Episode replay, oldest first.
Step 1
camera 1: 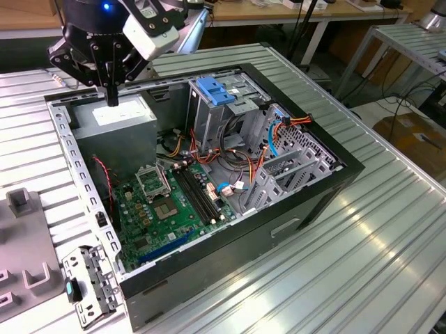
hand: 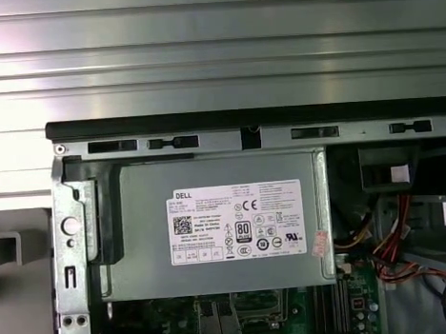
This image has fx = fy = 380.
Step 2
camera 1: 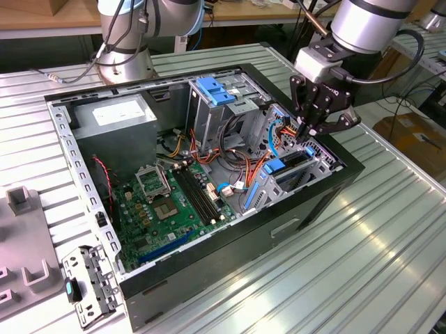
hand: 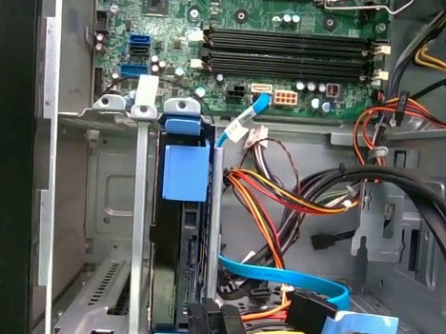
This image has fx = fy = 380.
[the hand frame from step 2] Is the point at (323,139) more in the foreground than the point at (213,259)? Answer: no
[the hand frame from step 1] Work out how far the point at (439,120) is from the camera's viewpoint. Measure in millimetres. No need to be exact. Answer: 222 mm
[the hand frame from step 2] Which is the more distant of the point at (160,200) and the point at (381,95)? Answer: the point at (381,95)
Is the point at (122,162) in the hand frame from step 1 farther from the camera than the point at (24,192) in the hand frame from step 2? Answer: yes
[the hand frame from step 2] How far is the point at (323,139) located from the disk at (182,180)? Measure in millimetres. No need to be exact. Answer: 199 mm
